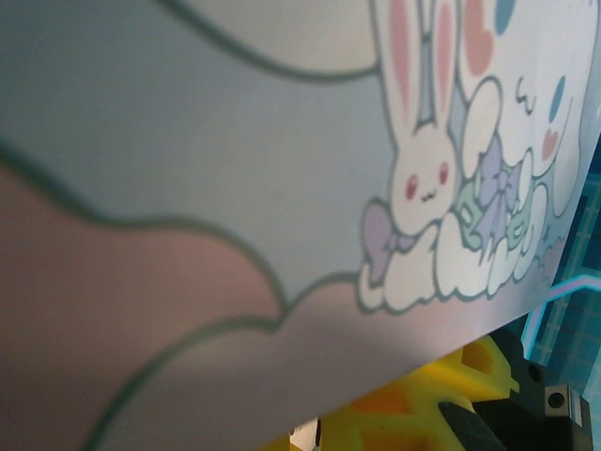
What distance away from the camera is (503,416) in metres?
0.122

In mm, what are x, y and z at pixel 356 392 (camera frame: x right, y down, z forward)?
(10, 29, 63)

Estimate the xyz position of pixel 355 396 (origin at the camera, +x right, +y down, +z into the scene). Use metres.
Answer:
(0.009, 0.030, 0.063)

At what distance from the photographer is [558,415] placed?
123mm

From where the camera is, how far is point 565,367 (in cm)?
53.9

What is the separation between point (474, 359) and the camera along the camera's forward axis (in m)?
0.121

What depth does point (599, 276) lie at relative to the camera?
0.518 metres

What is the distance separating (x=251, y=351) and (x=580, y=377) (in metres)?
0.668

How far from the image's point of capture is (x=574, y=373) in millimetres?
533

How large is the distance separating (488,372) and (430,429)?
0.239 feet

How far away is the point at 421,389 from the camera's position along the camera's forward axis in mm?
66

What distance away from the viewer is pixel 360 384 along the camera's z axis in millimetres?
64

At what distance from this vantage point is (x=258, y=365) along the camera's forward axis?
0.050 m

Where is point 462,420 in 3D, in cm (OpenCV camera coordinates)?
(2.5, 3.0, 5.6)
